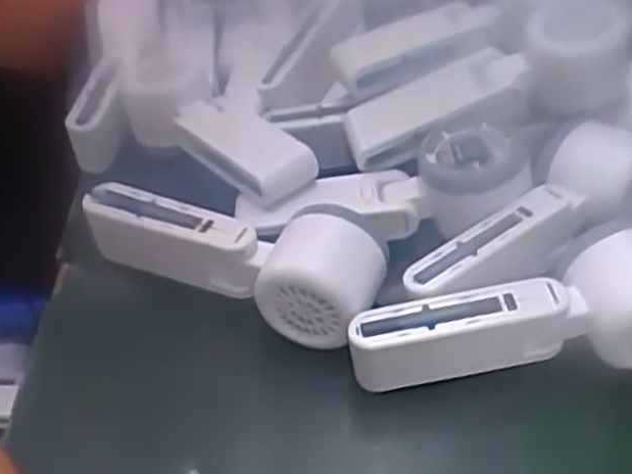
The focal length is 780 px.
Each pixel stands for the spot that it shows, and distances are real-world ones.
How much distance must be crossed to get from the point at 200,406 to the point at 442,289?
13.8 cm

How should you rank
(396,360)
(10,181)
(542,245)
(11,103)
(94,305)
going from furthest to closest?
(10,181), (11,103), (94,305), (542,245), (396,360)

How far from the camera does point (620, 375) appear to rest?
0.364 metres

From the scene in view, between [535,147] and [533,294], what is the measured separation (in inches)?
3.49

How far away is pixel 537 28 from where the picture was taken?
41.6 cm

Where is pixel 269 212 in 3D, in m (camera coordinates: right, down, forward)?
(-0.026, -0.013, 0.424)

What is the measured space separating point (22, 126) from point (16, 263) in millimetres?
223

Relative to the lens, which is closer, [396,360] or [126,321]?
[396,360]

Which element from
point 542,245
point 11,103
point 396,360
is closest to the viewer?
point 396,360

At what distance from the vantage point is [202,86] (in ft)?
1.477

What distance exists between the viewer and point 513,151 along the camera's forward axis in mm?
404

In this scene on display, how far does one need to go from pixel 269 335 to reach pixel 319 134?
0.135 metres

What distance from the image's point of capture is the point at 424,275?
38.1 centimetres

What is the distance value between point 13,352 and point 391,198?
1.952ft

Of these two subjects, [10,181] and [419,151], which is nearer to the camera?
[419,151]

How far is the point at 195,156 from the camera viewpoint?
1.525ft

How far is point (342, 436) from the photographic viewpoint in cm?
37.2

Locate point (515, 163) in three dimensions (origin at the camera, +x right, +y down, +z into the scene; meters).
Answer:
(0.104, -0.038, 0.404)

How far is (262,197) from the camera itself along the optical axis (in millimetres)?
420

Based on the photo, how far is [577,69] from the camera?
420mm

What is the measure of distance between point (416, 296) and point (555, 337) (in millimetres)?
69

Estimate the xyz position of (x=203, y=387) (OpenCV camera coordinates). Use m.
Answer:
(-0.058, 0.078, 0.404)
